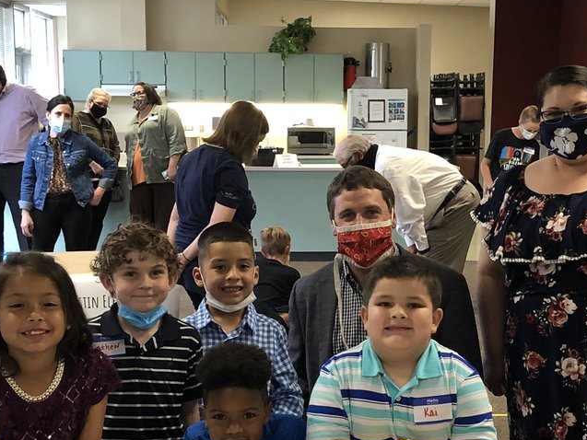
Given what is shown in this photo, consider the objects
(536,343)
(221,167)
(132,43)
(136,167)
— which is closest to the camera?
(536,343)

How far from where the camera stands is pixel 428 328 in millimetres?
1859

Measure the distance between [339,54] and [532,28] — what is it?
9.54 feet

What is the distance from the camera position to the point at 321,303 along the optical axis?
245 cm

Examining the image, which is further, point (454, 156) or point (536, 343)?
point (454, 156)

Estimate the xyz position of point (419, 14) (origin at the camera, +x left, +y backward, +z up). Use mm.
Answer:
(-2269, -17115, 3676)

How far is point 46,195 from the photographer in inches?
258

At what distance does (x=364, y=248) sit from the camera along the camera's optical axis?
7.84ft

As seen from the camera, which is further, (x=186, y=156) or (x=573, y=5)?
(x=573, y=5)

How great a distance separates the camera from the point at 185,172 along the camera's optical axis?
4.23 m

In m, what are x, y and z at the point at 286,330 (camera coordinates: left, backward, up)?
(0.02, -2.74, -0.32)

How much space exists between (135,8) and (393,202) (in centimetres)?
1113

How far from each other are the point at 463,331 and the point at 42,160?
471 cm

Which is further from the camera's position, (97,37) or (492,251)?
(97,37)

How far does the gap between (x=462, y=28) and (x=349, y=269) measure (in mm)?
15387

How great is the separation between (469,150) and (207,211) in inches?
385

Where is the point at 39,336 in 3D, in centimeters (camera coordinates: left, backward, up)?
(49, -182, -22)

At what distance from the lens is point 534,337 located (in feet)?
7.19

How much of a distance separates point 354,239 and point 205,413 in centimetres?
64

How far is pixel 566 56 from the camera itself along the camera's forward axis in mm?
13163

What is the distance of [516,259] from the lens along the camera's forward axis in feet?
7.22

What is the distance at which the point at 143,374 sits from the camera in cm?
221

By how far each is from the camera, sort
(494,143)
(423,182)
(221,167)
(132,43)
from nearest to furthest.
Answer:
(221,167) < (423,182) < (494,143) < (132,43)
